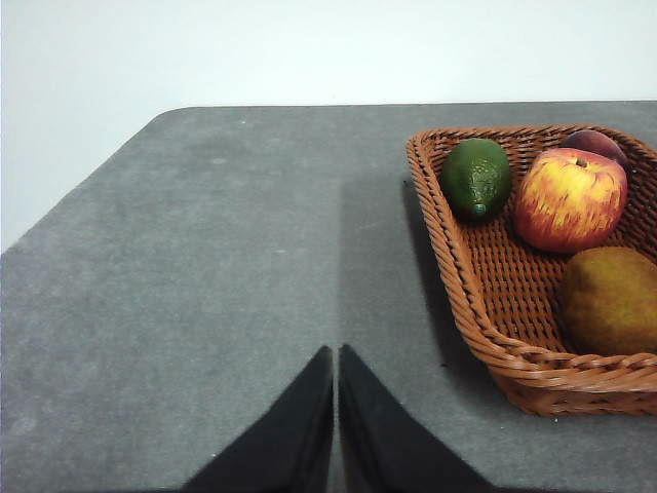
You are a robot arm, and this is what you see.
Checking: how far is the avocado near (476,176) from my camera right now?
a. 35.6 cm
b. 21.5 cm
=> a
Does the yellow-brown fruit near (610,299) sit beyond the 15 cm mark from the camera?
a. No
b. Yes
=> b
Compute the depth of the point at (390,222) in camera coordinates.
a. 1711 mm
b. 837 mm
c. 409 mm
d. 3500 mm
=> c
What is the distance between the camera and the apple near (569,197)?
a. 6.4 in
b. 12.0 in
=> b
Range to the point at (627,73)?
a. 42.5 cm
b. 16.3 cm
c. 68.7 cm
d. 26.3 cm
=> c
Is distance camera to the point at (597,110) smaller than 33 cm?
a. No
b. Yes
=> a
